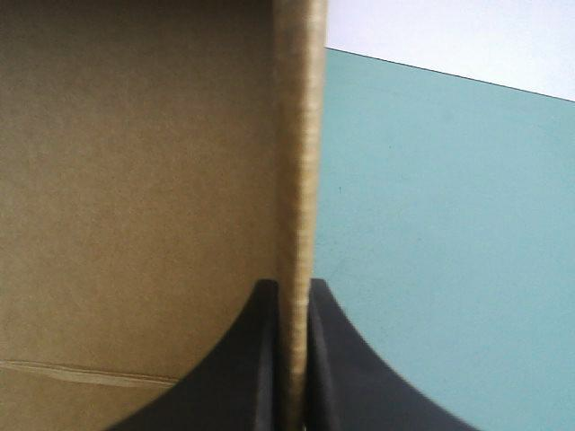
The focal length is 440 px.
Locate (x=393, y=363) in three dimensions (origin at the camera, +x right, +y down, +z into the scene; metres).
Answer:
(0.106, 0.167, 0.443)

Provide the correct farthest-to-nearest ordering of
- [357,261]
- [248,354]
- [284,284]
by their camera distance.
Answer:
[357,261] → [284,284] → [248,354]

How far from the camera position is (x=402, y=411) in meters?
0.064

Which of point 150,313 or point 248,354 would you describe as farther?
point 150,313

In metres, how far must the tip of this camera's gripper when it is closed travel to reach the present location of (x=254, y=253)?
0.067

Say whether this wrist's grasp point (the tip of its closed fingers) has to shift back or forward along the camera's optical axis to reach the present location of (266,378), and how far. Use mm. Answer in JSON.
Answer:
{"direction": "back", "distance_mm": 48}

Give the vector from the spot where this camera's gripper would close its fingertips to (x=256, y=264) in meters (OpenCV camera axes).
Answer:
(-0.014, -0.003, 0.065)

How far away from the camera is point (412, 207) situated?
1.715 feet

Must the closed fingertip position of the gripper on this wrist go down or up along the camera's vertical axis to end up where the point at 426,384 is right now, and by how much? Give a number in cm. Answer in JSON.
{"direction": "down", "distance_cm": 15.2}

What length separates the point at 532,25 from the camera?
0.584 metres

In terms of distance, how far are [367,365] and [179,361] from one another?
144 millimetres

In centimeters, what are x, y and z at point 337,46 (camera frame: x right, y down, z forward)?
(7.3, -21.4, 64.1)

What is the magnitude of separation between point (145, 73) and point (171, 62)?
0.037 ft

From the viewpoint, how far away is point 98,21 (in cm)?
17.4

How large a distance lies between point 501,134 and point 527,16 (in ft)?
0.519

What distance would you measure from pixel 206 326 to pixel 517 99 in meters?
0.562

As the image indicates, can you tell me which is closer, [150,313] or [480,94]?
[150,313]

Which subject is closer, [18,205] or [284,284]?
[284,284]

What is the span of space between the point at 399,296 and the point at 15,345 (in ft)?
1.196

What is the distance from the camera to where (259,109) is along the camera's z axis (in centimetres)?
17.4

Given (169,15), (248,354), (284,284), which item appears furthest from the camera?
(169,15)

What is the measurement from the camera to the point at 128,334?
199mm

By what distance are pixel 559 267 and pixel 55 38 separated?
51.9 cm

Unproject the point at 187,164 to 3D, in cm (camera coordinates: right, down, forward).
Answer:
(-4.1, -1.2, 18.2)

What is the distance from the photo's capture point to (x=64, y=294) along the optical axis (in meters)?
0.200

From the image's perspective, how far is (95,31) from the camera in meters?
0.175

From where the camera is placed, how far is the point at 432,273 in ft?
1.594
